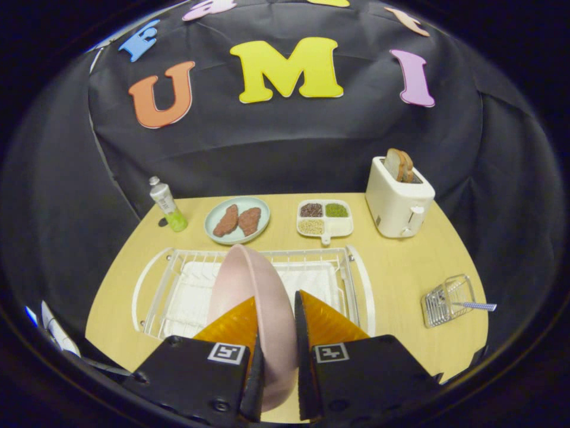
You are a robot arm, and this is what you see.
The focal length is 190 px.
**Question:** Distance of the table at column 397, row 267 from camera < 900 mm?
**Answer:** yes

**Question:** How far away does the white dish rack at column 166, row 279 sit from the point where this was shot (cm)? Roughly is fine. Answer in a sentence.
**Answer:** The white dish rack at column 166, row 279 appears at a camera distance of 36 cm.

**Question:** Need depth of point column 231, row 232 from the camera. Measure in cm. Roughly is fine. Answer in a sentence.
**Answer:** In this image, the depth of point column 231, row 232 is roughly 54 cm.

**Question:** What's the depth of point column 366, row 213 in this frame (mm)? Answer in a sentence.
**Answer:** Looking through the camera, point column 366, row 213 is about 565 mm away.

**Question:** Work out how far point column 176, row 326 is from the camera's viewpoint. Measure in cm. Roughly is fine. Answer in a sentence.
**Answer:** Point column 176, row 326 appears at a camera distance of 30 cm.

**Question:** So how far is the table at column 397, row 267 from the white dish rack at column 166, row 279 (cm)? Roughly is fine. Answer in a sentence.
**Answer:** From the table at column 397, row 267 to the white dish rack at column 166, row 279 it is 56 cm.

